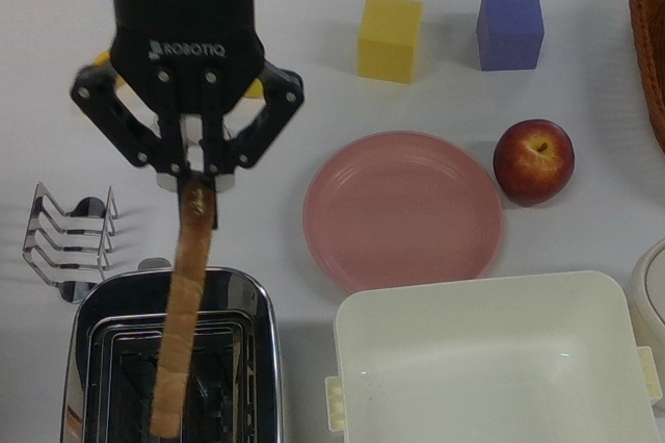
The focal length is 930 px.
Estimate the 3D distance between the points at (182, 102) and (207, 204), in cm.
6.7
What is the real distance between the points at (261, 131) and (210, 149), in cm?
3.2
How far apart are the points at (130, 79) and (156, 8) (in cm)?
5.8
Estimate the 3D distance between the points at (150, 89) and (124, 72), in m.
0.016
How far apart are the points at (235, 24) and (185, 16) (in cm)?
2.8
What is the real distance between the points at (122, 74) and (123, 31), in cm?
2.4
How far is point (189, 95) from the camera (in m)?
0.517
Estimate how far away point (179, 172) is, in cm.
54.1
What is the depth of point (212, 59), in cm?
50.7
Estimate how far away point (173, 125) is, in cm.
51.9
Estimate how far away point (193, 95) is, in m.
0.517
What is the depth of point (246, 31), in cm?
50.1
